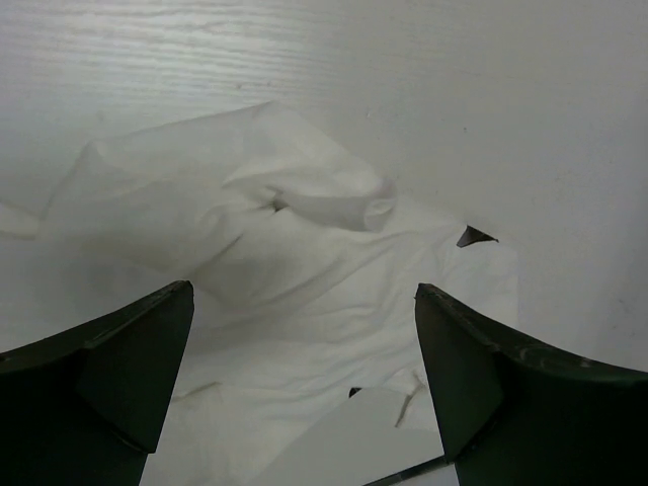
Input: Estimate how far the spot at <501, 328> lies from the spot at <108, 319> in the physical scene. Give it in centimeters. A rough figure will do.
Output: 10
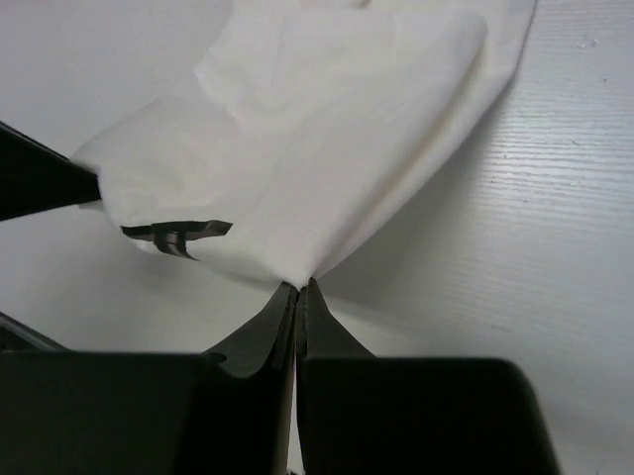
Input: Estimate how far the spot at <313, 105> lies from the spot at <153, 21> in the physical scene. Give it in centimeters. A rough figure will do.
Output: 24
